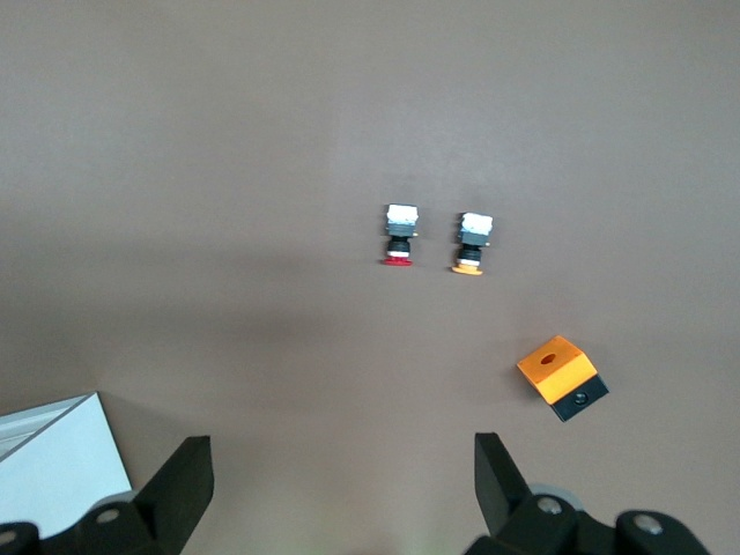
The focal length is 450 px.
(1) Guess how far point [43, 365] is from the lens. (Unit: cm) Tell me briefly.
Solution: Roughly 61.1 cm.
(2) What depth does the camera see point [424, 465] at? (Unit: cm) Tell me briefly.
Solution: 65.4 cm from the camera.
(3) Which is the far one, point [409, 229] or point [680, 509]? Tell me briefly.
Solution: Point [680, 509], by depth.
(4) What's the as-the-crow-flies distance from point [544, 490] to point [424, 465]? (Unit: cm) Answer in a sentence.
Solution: It comes to 18.3 cm.
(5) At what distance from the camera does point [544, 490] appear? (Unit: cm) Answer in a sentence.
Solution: Its depth is about 66.1 cm.
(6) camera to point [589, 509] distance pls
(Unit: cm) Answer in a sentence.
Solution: The camera is 67.3 cm from point [589, 509].
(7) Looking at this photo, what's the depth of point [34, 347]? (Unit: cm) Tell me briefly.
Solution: Close to 60.5 cm.
